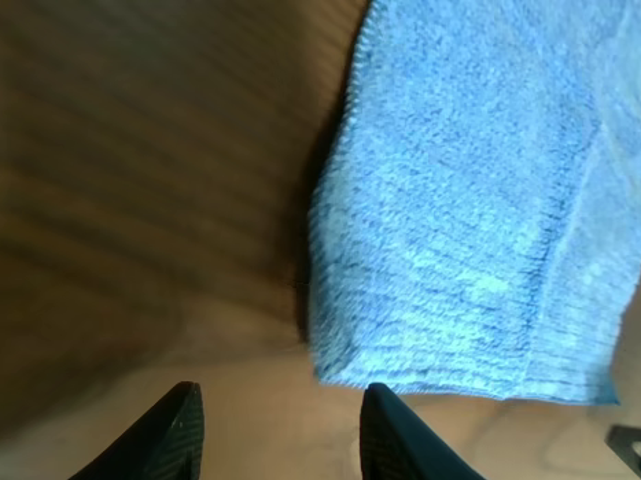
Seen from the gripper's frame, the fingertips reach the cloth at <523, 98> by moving 0.10 meters to the right, 0.05 meters up and 0.12 meters forward.
